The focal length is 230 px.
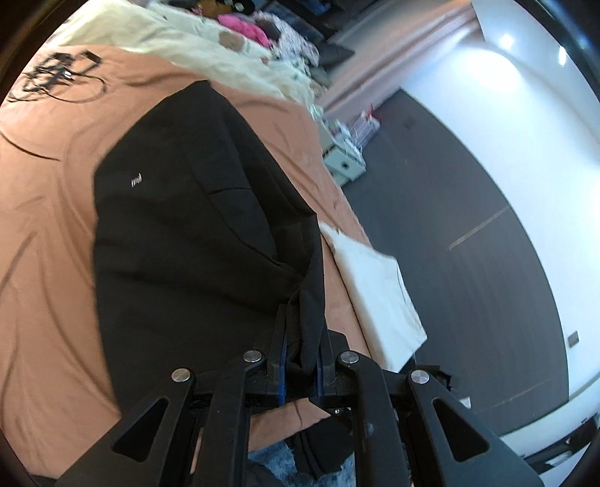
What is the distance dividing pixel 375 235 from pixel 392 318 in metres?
1.137

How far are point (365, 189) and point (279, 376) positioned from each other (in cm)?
177.8

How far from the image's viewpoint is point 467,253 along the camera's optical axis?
111.3cm

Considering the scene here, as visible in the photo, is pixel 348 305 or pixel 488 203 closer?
pixel 348 305

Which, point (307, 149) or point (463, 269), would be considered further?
point (463, 269)

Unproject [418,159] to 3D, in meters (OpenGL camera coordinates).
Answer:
(0.853, 0.663, -1.373)

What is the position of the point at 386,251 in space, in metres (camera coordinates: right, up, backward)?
(0.620, 0.005, -1.539)

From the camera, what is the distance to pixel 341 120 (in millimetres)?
1540

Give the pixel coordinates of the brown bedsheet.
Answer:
[41,262]

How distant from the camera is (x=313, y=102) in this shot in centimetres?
99.0

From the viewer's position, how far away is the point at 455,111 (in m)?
1.149

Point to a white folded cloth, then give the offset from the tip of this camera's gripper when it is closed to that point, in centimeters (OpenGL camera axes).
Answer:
[379, 292], offset (21.6, -7.3, -45.2)

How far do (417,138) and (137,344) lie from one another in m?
1.836

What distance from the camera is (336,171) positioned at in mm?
1632

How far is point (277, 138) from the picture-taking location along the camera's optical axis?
0.705m

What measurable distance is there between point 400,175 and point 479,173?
1.937 feet

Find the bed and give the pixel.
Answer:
(49, 240)

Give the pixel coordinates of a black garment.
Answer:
(180, 240)

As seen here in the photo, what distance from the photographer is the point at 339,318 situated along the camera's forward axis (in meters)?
0.476

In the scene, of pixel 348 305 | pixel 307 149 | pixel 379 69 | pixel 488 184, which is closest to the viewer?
pixel 348 305

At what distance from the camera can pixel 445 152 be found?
1.226 metres
